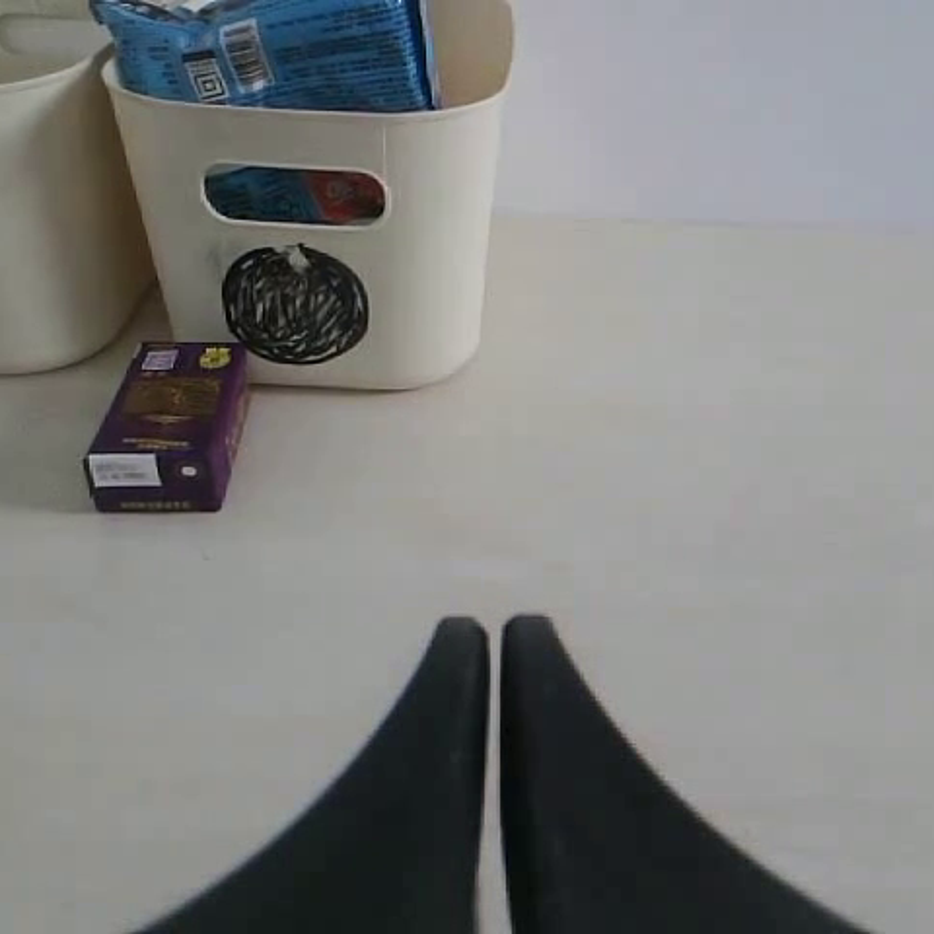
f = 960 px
Query: Is the circle bin at x=384, y=296 inside 10 centimeters of the manipulator's finger tips? Yes or no?
Result: no
Query: lateral offset of the dark purple carton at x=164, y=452 from the gripper fingers? Report lengths in centimeters. Roughly is fine.
Result: The side offset from the fingertips to the dark purple carton works out to 13 centimeters left.
Query: The dark purple carton — how far ahead of the fingertips along the approach axis? Report lengths in centimeters. Roughly is fine.
Result: The remaining forward travel before the fingers are even with the dark purple carton is 26 centimeters.
